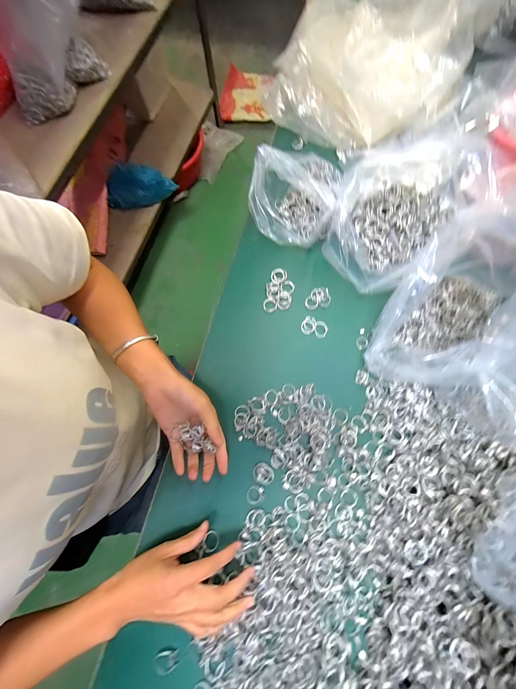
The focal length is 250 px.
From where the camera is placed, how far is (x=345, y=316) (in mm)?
414

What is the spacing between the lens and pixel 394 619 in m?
0.285

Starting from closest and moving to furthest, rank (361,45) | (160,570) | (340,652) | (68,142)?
(160,570) → (340,652) → (361,45) → (68,142)

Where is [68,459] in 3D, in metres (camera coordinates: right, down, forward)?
(-0.156, 0.095, 0.204)

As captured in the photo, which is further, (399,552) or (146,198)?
(146,198)

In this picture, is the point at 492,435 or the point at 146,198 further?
the point at 146,198

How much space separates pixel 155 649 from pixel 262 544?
16.8cm

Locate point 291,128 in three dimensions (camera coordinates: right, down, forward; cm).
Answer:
(6.7, -43.3, 49.8)

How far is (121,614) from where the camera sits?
0.856 feet

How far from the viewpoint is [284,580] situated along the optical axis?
0.303m

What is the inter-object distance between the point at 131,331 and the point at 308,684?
18.68 inches

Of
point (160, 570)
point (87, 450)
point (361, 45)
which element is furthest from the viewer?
point (361, 45)

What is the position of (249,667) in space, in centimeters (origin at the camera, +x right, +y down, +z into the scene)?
(-1.0, 37.7, 29.0)

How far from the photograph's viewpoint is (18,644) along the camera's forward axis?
245 millimetres

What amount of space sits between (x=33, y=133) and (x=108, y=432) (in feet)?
2.978

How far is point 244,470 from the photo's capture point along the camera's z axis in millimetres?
354

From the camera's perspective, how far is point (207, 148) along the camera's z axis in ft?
4.494

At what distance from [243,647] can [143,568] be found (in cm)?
15.5

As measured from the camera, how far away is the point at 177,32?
1.468m

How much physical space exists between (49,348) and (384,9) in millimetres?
961

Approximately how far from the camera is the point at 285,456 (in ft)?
1.145

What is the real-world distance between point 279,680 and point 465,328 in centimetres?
49.1

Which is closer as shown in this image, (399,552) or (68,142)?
(399,552)
